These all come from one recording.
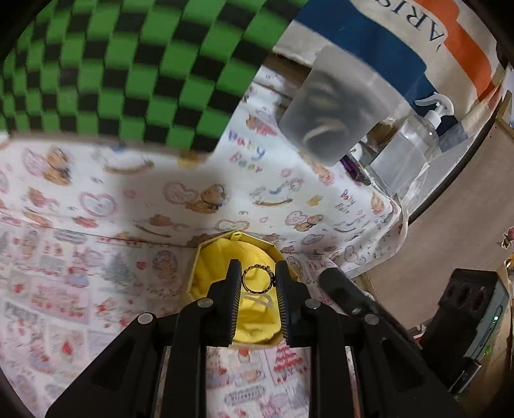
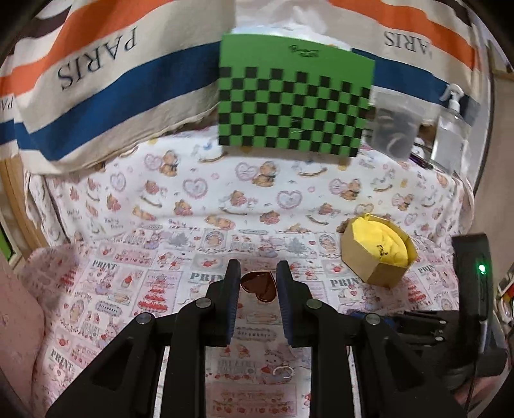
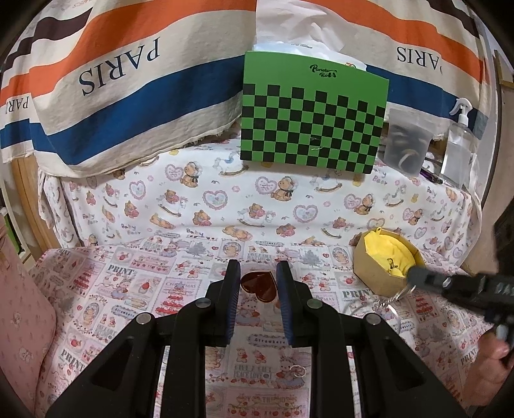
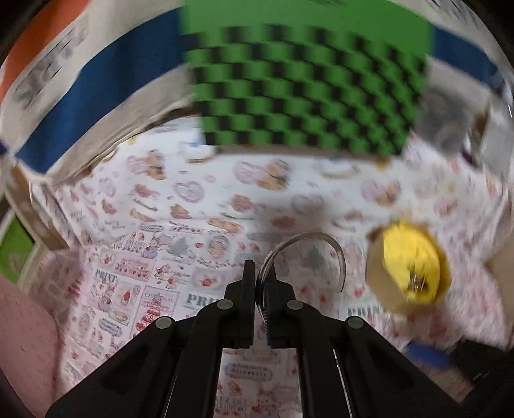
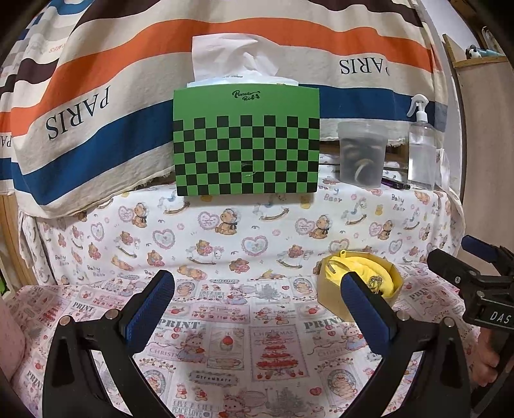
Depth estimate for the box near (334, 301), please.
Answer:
21.1 cm
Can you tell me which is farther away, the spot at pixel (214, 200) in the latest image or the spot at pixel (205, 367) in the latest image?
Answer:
the spot at pixel (214, 200) in the latest image
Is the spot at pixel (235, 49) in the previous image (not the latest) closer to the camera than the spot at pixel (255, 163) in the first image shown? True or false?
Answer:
true
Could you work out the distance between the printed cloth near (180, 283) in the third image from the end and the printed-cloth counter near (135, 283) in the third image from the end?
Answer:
6.8 cm
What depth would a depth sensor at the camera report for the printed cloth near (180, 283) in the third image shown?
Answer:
23.0 cm
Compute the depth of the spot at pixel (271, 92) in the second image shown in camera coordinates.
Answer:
17.6 cm
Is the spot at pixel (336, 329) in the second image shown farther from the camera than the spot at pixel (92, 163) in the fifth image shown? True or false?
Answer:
false
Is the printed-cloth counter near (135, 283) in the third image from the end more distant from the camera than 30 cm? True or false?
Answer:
false
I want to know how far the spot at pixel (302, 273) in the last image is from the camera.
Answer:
29.6 cm
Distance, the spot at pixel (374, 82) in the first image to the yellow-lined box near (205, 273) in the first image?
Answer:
22.5 cm
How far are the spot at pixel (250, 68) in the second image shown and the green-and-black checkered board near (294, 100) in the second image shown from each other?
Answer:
5.7 cm
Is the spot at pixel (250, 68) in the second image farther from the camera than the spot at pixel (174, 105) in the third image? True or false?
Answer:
false
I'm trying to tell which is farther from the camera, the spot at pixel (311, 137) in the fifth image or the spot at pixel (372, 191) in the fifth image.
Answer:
the spot at pixel (372, 191) in the fifth image
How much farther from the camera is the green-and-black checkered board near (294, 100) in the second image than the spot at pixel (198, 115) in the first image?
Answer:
9.8 cm
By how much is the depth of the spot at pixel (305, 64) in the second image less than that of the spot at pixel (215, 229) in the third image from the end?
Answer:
15.5 cm
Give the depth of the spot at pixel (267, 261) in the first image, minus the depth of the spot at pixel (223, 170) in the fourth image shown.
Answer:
2.9 cm
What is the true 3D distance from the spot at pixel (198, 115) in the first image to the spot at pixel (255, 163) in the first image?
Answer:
6.6 cm
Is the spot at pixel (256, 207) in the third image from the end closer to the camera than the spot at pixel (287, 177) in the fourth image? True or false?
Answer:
false
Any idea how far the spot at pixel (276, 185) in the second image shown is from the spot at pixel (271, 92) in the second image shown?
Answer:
12.4 cm
